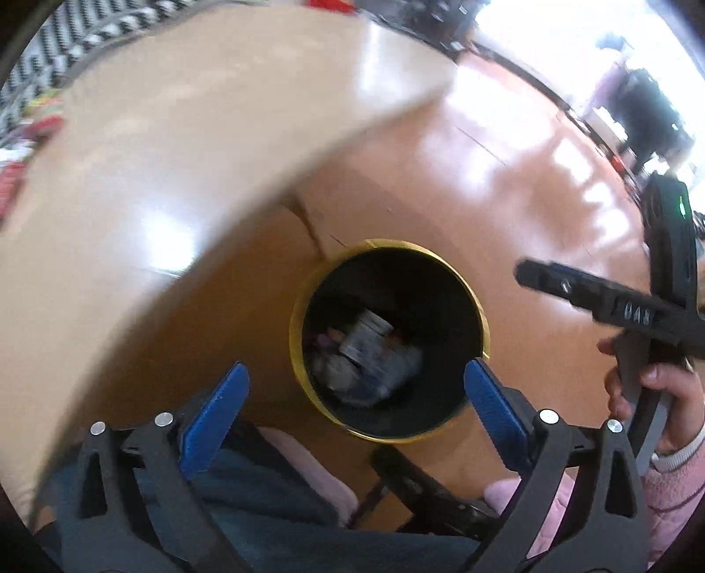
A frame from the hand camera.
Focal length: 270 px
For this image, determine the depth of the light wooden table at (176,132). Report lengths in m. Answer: ~0.120 meters.
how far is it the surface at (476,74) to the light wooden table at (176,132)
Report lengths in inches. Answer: ~90.1 inches.
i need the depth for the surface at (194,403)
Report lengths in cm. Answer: ~7.5 centimeters.
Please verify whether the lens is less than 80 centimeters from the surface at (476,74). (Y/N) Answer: N.
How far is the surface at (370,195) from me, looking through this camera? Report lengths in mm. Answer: ~714 millimeters.
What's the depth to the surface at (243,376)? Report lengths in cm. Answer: ~10.9 centimeters.
